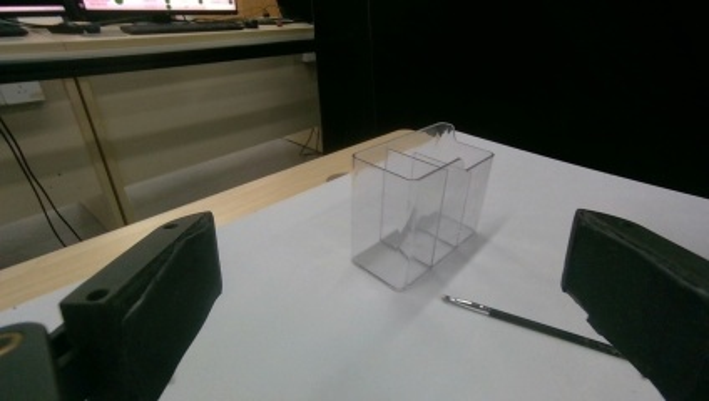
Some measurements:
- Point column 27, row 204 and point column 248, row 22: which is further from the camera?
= point column 248, row 22
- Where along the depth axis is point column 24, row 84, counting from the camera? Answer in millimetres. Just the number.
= 1006
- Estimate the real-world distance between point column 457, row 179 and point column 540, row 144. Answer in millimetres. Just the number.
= 666
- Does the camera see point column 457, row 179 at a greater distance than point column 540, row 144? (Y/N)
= N
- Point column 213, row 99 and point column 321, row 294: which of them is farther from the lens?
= point column 213, row 99
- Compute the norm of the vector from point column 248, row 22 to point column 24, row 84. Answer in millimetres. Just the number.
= 808
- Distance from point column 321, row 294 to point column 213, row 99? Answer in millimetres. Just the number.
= 1368
